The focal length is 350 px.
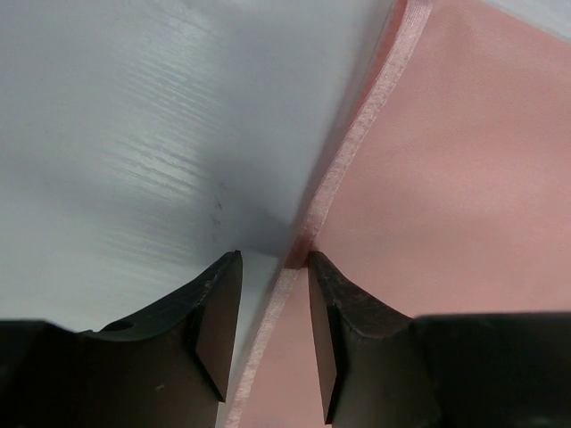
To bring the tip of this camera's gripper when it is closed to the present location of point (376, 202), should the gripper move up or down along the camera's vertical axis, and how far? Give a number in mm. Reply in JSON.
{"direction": "up", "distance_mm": 23}

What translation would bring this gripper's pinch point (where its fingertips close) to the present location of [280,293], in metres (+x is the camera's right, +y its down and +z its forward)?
(0.002, 0.018, 0.010)

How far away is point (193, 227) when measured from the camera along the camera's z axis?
143 mm

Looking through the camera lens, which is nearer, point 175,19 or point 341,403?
point 341,403

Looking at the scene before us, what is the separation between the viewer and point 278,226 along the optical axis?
14.5 centimetres

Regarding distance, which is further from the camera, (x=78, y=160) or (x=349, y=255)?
(x=349, y=255)

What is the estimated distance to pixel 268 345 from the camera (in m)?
0.173

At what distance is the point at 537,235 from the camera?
15.5cm

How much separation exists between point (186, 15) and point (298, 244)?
9.3 cm

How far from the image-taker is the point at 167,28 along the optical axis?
0.111m

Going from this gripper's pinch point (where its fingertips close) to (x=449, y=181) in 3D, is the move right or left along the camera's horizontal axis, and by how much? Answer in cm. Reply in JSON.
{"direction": "right", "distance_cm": 7.1}

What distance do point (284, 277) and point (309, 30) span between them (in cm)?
9.8

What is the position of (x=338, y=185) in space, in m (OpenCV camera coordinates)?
(0.020, -0.013, 0.139)

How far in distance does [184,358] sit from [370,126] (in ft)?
0.329

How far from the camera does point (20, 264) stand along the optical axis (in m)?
0.145

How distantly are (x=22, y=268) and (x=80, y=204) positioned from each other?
4.3cm

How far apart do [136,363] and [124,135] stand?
98 millimetres

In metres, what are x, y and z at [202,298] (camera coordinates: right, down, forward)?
(-0.022, 0.021, 0.092)

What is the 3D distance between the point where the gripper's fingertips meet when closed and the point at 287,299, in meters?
0.025

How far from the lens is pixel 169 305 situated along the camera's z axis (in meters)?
0.087

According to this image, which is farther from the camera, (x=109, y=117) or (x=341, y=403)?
(x=109, y=117)

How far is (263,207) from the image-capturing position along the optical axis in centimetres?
14.1

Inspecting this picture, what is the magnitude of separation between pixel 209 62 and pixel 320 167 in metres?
0.054

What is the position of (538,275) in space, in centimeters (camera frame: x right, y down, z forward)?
(12.0, 2.7, 16.5)

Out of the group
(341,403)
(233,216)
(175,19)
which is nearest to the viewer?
(341,403)

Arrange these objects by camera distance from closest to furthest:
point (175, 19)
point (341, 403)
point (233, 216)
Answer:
point (341, 403) < point (175, 19) < point (233, 216)

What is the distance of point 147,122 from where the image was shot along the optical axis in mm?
123
